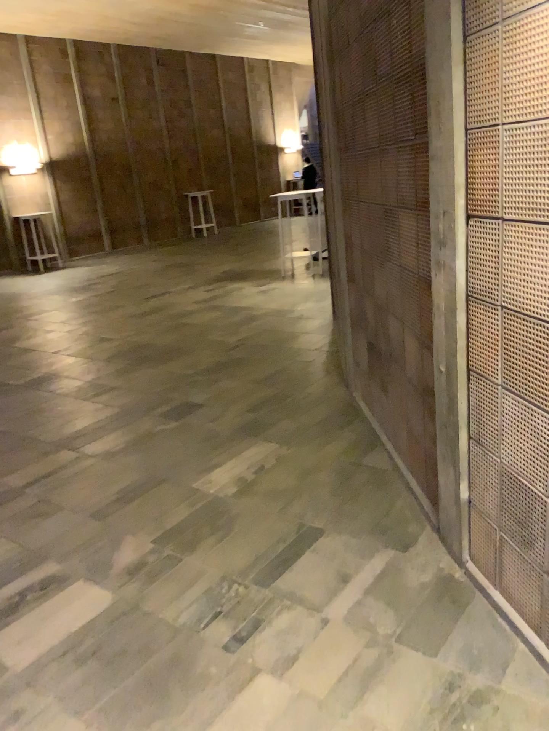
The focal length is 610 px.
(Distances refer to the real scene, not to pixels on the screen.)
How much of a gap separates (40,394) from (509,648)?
404 cm

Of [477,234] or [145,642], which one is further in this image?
[145,642]

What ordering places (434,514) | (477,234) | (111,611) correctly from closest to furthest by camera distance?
1. (477,234)
2. (111,611)
3. (434,514)

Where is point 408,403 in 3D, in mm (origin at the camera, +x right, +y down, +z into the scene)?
(616, 205, 2758)

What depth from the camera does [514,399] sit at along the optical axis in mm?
1759

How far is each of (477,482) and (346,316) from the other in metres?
1.85

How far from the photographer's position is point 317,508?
2832mm

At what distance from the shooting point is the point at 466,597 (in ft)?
7.05

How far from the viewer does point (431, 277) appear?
2.13 meters

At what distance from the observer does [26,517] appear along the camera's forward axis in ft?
10.0

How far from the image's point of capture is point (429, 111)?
198cm

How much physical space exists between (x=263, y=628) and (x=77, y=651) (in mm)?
652

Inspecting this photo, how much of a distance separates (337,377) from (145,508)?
1908 mm

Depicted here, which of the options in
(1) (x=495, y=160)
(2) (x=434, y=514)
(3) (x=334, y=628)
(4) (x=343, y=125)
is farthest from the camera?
(4) (x=343, y=125)

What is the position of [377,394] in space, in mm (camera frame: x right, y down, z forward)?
(581, 204, 3387)

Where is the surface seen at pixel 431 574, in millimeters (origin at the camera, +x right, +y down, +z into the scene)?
(599, 819, 2297)

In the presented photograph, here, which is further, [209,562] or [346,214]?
[346,214]

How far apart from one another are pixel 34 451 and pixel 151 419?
76 cm

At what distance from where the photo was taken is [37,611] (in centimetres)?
235

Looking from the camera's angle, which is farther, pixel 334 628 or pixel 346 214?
pixel 346 214

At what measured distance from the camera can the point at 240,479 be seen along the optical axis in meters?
3.18

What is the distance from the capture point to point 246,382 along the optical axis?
4605 millimetres

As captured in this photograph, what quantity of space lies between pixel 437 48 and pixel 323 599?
6.23 feet
